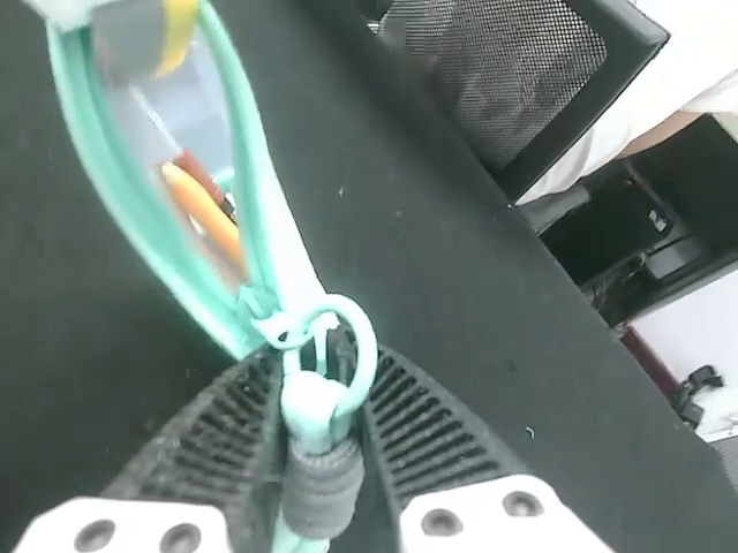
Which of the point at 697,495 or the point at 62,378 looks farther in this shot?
the point at 697,495

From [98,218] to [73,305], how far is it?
0.181 feet

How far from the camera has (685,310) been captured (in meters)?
1.61

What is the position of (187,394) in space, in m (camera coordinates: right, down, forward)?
(-0.089, 0.064, 0.267)

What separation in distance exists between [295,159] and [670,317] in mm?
1631

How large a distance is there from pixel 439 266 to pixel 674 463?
0.815 ft

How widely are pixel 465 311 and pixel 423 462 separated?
31.9 centimetres

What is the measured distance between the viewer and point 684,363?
5.220ft

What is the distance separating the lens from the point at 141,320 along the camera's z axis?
275 millimetres

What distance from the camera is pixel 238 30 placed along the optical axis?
1.450ft

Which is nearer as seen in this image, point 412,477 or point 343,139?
point 412,477

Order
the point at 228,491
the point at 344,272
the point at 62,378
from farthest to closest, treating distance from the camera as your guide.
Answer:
the point at 344,272, the point at 62,378, the point at 228,491

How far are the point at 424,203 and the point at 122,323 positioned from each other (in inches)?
10.29

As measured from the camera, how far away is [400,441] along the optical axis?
0.09 m

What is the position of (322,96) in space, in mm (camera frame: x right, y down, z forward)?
(-34, -149, 451)

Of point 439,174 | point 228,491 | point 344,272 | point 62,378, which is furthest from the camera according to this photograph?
point 439,174

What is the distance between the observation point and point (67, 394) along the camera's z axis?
0.24 meters

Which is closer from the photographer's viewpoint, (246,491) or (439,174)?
(246,491)

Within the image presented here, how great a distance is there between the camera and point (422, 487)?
0.08 meters

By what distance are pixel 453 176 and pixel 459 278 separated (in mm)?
116

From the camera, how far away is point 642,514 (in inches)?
14.89

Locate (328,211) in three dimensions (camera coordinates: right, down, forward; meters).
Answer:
(-0.025, -0.042, 0.382)

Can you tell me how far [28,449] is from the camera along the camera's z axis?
0.734 ft
